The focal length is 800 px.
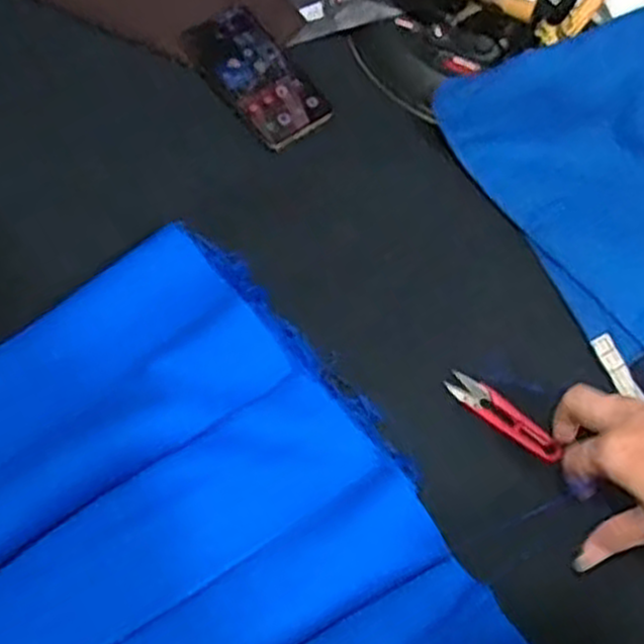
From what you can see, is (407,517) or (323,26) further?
(323,26)

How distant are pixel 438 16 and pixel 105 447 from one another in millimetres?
493

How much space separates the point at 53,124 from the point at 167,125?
13.7 cm

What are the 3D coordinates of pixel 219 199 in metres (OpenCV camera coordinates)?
(-0.103, -0.122, 0.820)

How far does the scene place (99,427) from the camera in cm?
62.5

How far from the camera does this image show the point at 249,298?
2.147 ft

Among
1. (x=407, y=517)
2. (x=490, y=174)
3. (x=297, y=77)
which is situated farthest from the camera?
(x=297, y=77)

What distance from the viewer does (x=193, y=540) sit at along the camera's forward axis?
0.613 meters

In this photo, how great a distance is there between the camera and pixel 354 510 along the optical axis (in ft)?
1.958

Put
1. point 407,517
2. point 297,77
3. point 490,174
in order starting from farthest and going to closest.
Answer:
point 297,77 > point 490,174 > point 407,517

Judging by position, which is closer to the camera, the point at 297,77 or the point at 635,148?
the point at 635,148

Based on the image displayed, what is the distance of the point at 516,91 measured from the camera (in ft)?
2.328

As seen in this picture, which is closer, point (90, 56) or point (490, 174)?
point (490, 174)

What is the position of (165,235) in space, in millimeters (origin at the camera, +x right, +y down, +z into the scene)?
(-127, -70, 654)

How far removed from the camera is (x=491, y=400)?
63.4 cm

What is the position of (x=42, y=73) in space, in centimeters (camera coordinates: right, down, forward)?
(-29.5, -26.1, 86.4)

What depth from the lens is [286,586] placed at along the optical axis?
1.986ft

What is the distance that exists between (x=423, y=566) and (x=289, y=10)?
21.49 inches

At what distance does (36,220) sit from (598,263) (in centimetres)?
55.9

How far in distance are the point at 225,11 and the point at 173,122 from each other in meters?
0.122

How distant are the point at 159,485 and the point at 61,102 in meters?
0.454

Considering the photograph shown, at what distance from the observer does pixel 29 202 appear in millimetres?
854

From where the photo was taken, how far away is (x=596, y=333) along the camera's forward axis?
662 mm
